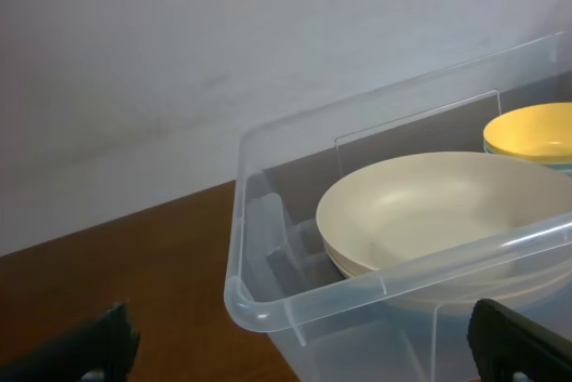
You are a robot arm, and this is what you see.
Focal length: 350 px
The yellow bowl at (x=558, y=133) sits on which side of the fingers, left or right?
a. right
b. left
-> a
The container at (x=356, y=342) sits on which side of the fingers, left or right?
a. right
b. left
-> a
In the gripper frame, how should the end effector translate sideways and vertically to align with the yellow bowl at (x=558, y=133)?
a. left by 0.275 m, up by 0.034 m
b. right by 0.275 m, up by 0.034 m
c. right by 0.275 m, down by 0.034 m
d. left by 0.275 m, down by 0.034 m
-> c
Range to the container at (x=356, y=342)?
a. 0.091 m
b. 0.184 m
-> b
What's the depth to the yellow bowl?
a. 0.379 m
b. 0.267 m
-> a
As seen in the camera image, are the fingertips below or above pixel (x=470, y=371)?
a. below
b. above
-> b
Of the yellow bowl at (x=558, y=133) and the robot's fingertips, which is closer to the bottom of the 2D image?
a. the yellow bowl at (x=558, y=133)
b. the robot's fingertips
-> b
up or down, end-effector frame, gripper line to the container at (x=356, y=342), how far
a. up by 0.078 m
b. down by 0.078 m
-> b
